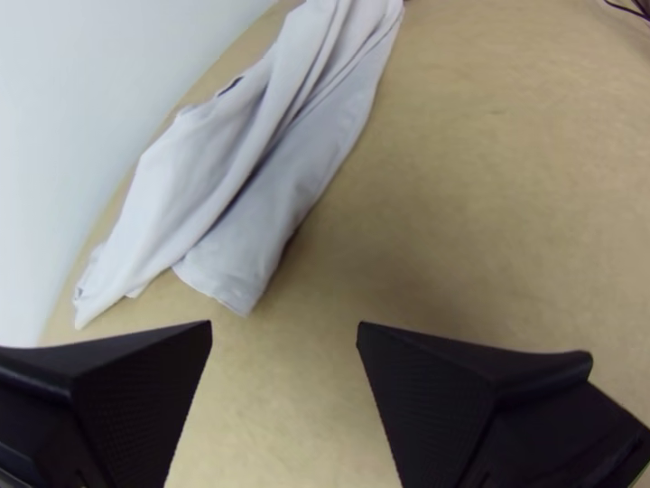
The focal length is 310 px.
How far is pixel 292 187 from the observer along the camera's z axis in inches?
8.50

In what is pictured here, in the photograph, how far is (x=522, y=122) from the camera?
17.2 cm

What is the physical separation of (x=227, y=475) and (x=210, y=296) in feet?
0.421

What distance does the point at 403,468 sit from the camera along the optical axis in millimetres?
69

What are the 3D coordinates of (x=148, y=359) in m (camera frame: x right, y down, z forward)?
(-0.038, 0.026, 0.058)

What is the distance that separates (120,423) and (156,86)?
0.593 m

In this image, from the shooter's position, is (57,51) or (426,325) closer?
(426,325)

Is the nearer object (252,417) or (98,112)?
(252,417)

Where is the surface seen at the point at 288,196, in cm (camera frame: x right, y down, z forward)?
(-2.5, -3.3, 21.3)

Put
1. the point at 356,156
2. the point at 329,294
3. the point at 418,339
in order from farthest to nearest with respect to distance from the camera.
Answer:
1. the point at 356,156
2. the point at 329,294
3. the point at 418,339

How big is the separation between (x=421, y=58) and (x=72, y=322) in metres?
0.512

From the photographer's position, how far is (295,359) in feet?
0.546

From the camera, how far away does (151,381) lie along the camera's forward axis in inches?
2.27

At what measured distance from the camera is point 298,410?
15.0 centimetres

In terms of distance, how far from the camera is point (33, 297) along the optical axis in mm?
333

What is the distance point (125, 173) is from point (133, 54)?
226mm

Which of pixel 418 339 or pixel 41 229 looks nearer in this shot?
pixel 418 339

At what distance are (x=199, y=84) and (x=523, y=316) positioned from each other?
0.585m

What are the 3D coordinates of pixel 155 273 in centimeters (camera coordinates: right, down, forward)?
(-14.5, 2.5, 24.1)

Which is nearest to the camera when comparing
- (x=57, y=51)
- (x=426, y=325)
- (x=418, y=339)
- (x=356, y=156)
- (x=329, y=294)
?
(x=418, y=339)

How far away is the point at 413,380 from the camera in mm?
70

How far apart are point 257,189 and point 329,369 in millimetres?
141

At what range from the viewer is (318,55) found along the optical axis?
244 millimetres
